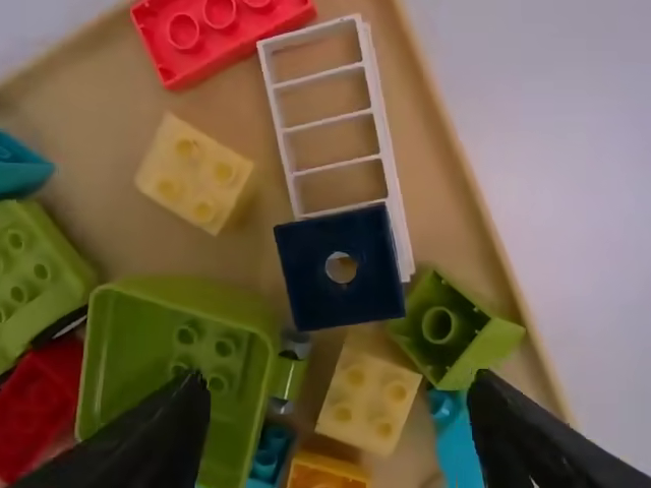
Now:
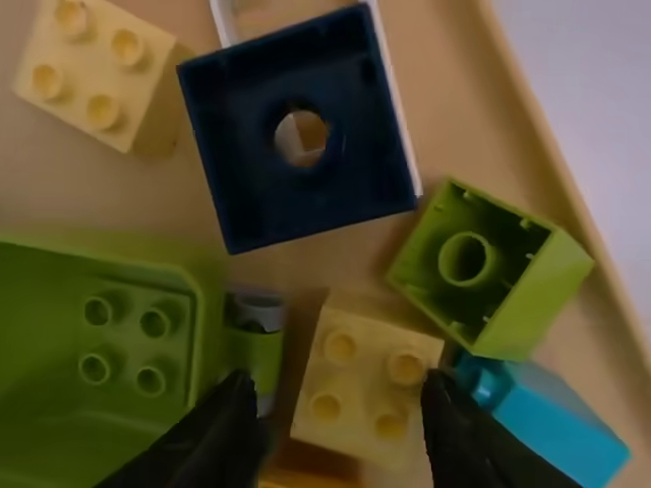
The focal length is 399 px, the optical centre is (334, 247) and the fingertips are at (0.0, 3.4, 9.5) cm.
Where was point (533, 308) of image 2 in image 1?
[479, 361]
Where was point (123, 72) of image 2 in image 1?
[218, 187]
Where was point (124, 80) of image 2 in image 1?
[219, 193]
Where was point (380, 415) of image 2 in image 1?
[378, 421]
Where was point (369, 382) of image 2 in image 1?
[371, 401]
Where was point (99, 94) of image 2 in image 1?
[201, 200]
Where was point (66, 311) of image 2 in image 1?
[163, 333]
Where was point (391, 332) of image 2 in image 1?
[387, 370]
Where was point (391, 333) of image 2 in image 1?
[387, 370]
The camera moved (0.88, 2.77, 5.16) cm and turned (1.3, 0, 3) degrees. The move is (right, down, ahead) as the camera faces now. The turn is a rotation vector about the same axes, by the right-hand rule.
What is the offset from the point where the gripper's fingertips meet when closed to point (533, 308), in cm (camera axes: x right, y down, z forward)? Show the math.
Same point in image 1: (479, 361)
Lens distortion: small
Without the rotation = (479, 361) rotated by (-1.3, 0, -3) degrees = (486, 363)
Disparity in y = 363 - 308 = 55 px
Pixels from centre = 363 - 247 = 116 px
Depth = (focal length × move down - pixels from centre × move ahead) / disparity = (399 × 2.77 - 116 × 5.16) / 55 = (1105.23 - 598.56) / 55 = 506.67 / 55 = 9.2 cm
Right of the camera = (x - centre x) × depth / focal length = (533 - 334) × 9.2 / 399 = 4.6 cm
Down from the camera = (y - centre y) × depth / focal length = (308 - 247) × 9.2 / 399 = 1.4 cm
From the fingertips = (right, down, depth) - fingertips = (4.6, 1.4, 9.2) - (0.0, 3.4, 9.5) = (4.6, -2.0, -0.3) cm
Is that point where the fingertips would close? no
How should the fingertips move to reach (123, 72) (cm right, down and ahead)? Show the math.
Same point in image 1: (218, 187)
Lens distortion: small
Without the rotation = (218, 187) rotated by (-1.3, 0, -3) degrees = (216, 202)
Disparity in y = 202 - 72 = 130 px
Pixels from centre = 202 - 247 = -45 px
Depth = (focal length × move down - pixels from centre × move ahead) / disparity = (399 × 2.77 - (-45) × 5.16) / 130 = (1105.23 - (-232.2)) / 130 = 1337.43 / 130 = 10.3 cm
Right of the camera = (x - centre x) × depth / focal length = (123 - 334) × 10.3 / 399 = -5.4 cm
Down from the camera = (y - centre y) × depth / focal length = (72 - 247) × 10.3 / 399 = -4.5 cm
From the fingertips = (right, down, depth) - fingertips = (-5.4, -4.5, 10.3) - (0.0, 3.4, 9.5) = (-5.4, -7.9, 0.8) cm
Is that point where the fingertips would close? no
